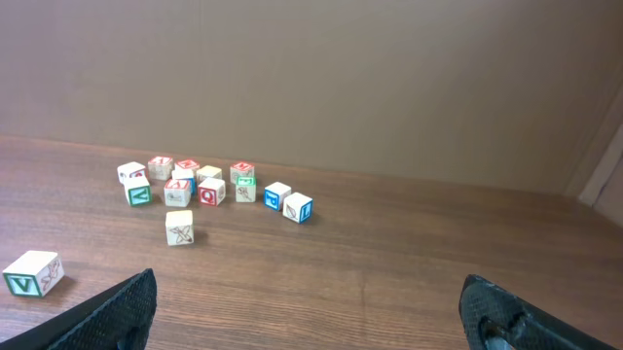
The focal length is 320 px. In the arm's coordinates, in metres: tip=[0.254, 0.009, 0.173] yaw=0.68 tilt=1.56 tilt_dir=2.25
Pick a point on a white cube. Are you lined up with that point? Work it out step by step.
White cube: pixel (35, 272)
Spot straight below the gripper: below the picture
Error right in the picture ≈ -0.236 m
Error up in the picture ≈ 0.150 m
Picture right, in the arm's axes = (cos(yaw), sin(yaw)) = (cos(0.68), sin(0.68)) = (0.778, 0.629)
Picture up, in the arm's axes = (-sin(yaw), cos(yaw)) = (-0.629, 0.778)
Move = error right * picture right + error up * picture up = -0.236 * (0.778, 0.629) + 0.150 * (-0.629, 0.778) = (-0.278, -0.032) m
New position = tip + move = (0.254, 0.009) + (-0.278, -0.032) = (-0.024, -0.023) m
Distance to move = sqrt((-0.278)^2 + (-0.032)^2) = 0.280 m
Lined up (within 0.02 m)? 0.280 >= 0.02, so no
